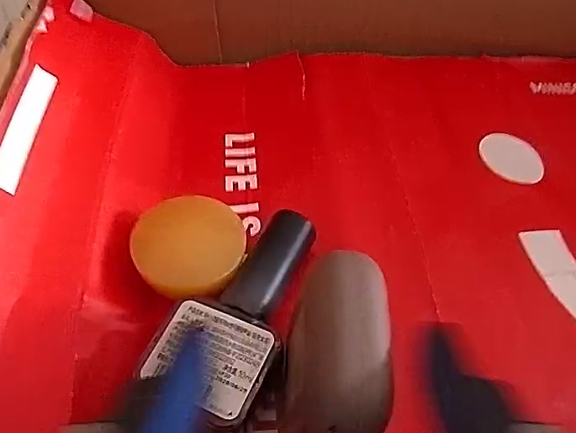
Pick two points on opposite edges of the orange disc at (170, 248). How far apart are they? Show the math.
True size ≈ 3.8 cm
Endpoints: (129, 253), (246, 240)
Apparent size = √((246 − 129)² + (253 − 240)²) = 118 px
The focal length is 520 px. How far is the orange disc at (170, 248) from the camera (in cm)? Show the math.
Distance from the camera = focal length × true size / apparent size = 520 × 3.8 / 118 = 16.7 cm
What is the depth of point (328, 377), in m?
0.110
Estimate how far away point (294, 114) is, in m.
0.230
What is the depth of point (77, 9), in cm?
20.8
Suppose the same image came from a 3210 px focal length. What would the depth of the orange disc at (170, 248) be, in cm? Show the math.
Distance from the camera = focal length × true size / apparent size = 3210 × 3.8 / 118 = 103.4 cm
